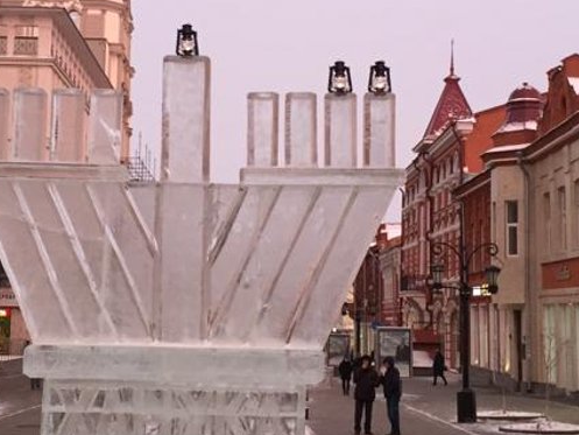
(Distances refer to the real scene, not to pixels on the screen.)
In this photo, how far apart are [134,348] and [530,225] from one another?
37707mm

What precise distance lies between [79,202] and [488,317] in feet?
150

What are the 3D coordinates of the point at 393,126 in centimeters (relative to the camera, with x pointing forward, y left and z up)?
(589, -56, 49)

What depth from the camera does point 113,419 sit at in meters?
5.92

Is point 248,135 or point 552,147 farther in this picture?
point 552,147

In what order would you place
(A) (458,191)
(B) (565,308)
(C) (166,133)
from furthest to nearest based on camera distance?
(A) (458,191), (B) (565,308), (C) (166,133)

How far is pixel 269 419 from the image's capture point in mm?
5966

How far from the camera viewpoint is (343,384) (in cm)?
3914

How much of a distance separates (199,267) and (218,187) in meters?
0.45

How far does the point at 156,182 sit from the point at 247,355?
1074 mm

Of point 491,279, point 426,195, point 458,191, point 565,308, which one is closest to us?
point 491,279

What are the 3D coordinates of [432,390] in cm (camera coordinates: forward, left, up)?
(4369, -565, -678)

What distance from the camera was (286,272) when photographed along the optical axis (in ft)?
19.8

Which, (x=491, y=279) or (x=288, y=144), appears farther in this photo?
(x=491, y=279)

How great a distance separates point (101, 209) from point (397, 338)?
47.1 meters

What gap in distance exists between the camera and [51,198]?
19.6ft

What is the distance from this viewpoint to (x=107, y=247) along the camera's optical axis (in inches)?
235

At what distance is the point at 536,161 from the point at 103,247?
36941mm

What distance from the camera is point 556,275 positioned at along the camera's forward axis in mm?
38839

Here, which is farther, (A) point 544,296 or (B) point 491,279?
(A) point 544,296

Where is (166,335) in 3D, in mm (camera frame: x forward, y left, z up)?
(5969, 671, -636)

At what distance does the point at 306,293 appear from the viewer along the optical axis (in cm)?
602

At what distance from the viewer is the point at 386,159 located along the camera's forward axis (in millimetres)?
5950
